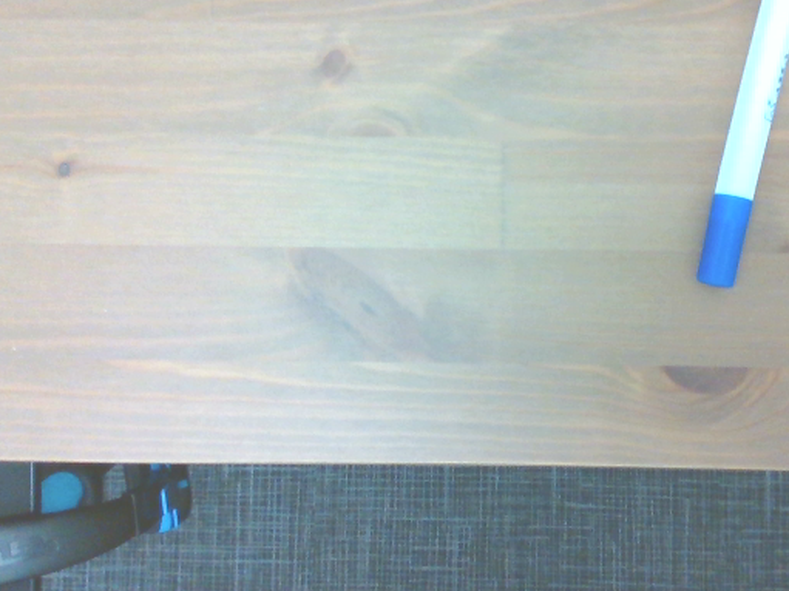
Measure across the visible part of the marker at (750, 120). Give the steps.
Physical span ≈ 1.5 cm
Opposite edges: (733, 116), (770, 125)
Span in the image = sqrt((770 - 733)^2 + (125 - 116)^2) = 38 px
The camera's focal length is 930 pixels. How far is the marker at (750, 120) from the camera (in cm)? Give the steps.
Depth = focal length * physical span / span in the image = 930 * 1.5 / 38 = 36.7 cm
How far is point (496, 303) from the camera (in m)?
0.37
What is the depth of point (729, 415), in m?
0.37
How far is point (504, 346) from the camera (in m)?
0.37
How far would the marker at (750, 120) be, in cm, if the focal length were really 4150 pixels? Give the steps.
Depth = focal length * physical span / span in the image = 4150 * 1.5 / 38 = 163.8 cm
